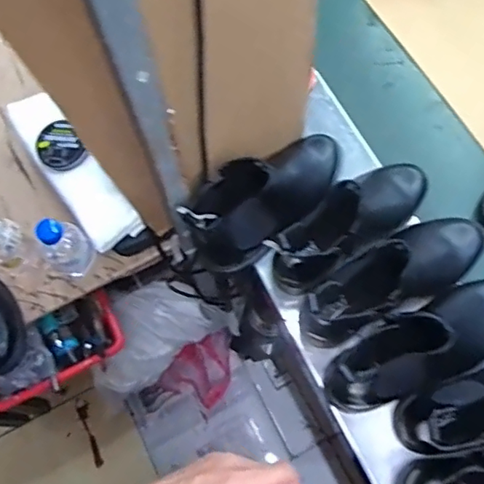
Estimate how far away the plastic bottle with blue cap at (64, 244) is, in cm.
72.7
